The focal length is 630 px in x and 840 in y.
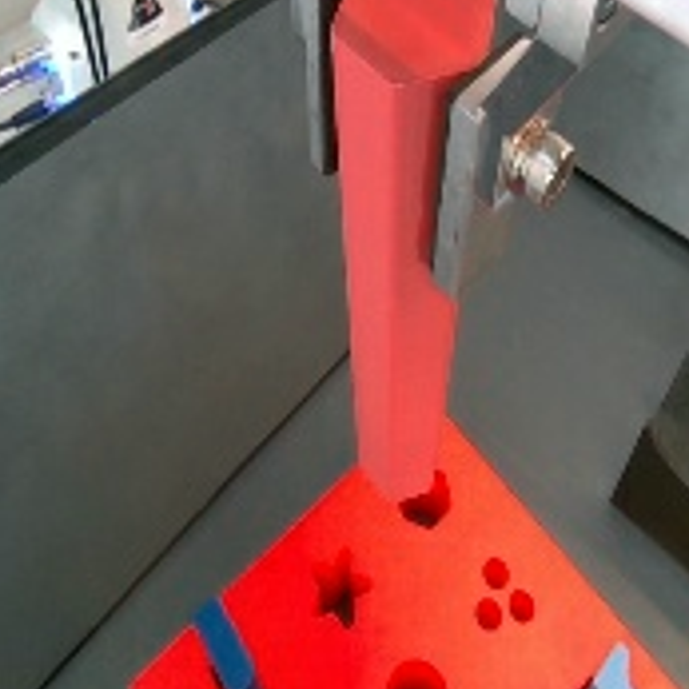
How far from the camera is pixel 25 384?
38.8cm

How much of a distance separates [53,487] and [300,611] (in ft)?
0.55

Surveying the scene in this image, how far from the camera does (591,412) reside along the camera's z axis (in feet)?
1.59

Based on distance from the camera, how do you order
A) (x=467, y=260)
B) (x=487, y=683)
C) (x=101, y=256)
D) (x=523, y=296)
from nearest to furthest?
(x=467, y=260) → (x=487, y=683) → (x=101, y=256) → (x=523, y=296)

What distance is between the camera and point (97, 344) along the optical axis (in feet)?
1.35

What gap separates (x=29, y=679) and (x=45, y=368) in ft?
0.47

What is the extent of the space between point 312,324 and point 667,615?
29.3cm

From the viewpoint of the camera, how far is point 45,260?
394mm

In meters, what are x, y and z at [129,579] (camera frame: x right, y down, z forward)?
(-0.143, 0.118, 0.422)

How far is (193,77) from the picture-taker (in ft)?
1.46

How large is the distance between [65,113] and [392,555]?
1.002 ft

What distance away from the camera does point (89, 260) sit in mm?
408

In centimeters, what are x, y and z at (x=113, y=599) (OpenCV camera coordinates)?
(-15.2, 12.6, 41.6)

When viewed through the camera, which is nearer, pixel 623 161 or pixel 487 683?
pixel 487 683

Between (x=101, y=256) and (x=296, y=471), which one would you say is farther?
(x=296, y=471)

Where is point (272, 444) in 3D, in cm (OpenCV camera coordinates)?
(-5.4, 5.7, 47.9)

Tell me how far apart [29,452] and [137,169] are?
153 mm

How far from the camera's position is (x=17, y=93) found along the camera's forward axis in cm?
60.9

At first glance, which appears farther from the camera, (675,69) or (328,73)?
(675,69)

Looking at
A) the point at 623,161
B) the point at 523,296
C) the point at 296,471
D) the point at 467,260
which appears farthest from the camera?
the point at 623,161

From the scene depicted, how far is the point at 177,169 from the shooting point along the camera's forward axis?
43.9cm

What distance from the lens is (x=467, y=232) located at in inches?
4.98

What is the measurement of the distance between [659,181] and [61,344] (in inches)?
20.46
